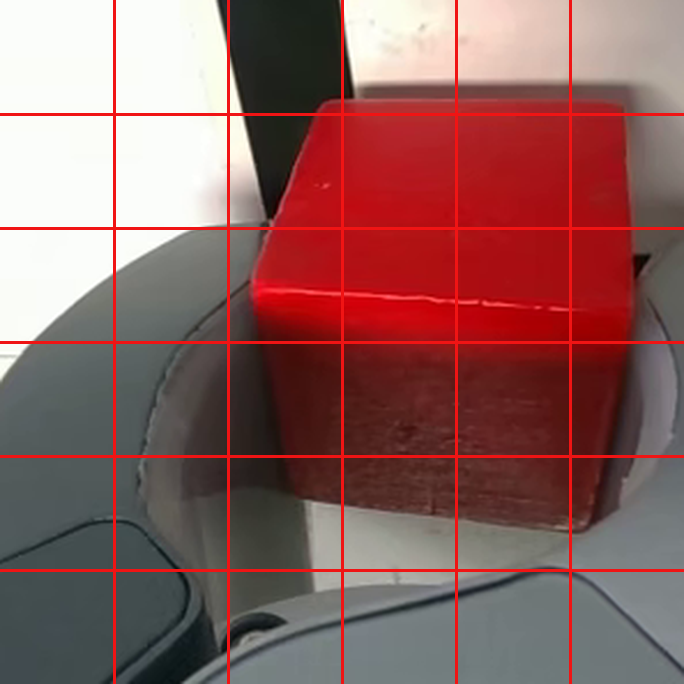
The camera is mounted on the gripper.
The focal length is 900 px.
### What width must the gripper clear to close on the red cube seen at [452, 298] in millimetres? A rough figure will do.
about 40 millimeters

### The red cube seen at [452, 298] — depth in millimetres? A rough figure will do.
about 95 millimeters

